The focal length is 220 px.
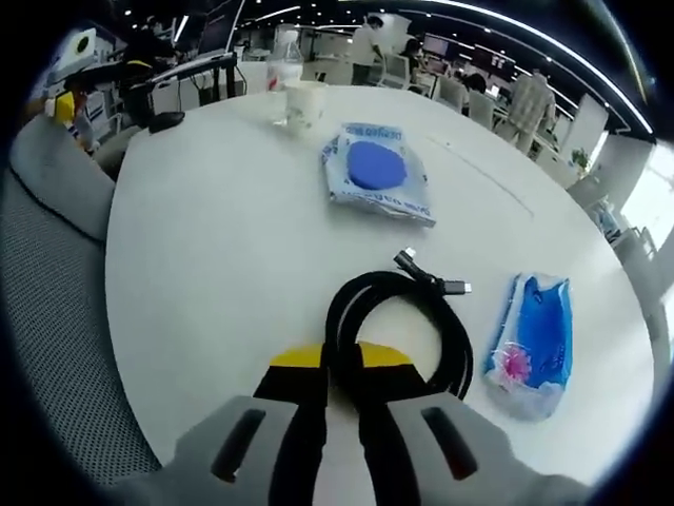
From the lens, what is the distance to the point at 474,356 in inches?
5.17

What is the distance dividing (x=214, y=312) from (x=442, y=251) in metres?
0.198

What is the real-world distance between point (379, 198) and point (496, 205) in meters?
0.220

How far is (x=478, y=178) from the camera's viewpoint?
32.2cm

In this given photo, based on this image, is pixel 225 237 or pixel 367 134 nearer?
pixel 225 237

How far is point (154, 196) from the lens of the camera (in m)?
0.191

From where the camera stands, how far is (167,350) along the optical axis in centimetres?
10.4

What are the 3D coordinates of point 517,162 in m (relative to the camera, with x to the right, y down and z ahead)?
(0.547, -0.267, 0.493)

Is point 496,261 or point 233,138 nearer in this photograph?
point 496,261

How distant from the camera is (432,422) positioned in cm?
5.1

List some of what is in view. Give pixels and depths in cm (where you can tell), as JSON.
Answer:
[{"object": "coiled black cable", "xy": [405, 317]}, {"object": "bottle", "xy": [282, 57]}, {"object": "white round table", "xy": [211, 264], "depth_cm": 15.2}, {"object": "blue disc", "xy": [374, 168], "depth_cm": 24.9}, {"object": "blue pouch", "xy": [531, 343]}, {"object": "paper cup", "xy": [302, 102], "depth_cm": 26.0}]

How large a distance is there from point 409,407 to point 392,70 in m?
3.192

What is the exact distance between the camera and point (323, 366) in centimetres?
8.6

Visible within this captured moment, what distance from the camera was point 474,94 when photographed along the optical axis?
141.0cm

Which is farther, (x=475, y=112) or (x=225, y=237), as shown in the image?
(x=475, y=112)

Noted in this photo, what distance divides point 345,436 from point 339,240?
0.146m

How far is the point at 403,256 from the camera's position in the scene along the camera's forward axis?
0.515ft

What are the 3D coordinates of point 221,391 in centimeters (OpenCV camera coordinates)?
(-7.1, 8.5, 9.8)
